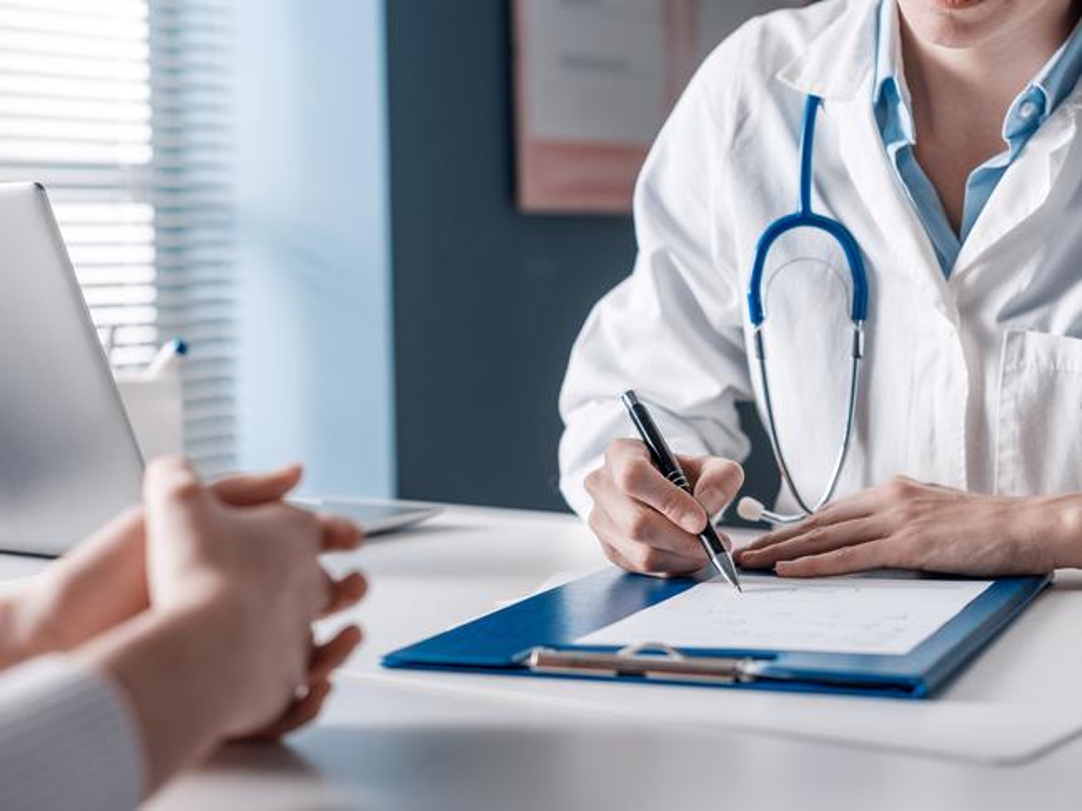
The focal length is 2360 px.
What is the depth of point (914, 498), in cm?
147.1
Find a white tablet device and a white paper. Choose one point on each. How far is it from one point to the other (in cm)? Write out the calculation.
White tablet device: pixel (373, 512), depth ~ 174.6 cm
White paper: pixel (799, 616), depth ~ 126.7 cm
Difference across the image ~ 26.6 cm
Depth difference = 174.6 - 126.7 = 47.9 cm
Distance = sqrt(difference across the image**2 + depth difference**2) = sqrt(26.6**2 + 47.9**2) = 54.8 cm
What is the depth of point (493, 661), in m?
1.202
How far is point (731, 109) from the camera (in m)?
1.840
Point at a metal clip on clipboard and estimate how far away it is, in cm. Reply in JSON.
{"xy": [648, 665], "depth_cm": 117.8}
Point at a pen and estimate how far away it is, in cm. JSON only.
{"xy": [679, 482], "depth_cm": 145.8}
